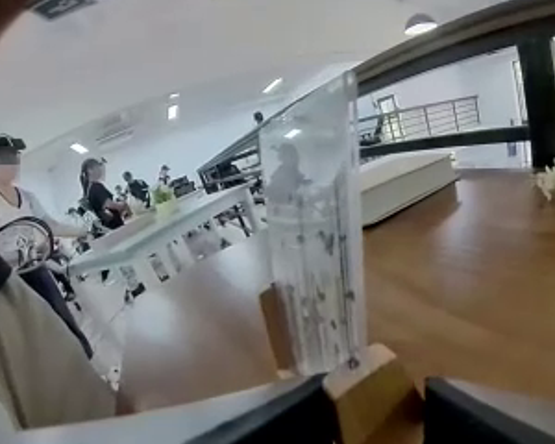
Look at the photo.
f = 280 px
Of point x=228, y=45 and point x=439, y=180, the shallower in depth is point x=439, y=180.
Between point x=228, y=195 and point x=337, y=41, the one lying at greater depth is point x=337, y=41.
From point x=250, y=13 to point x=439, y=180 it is 5.07 metres.
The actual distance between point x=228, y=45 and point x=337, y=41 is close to 1.91 metres.
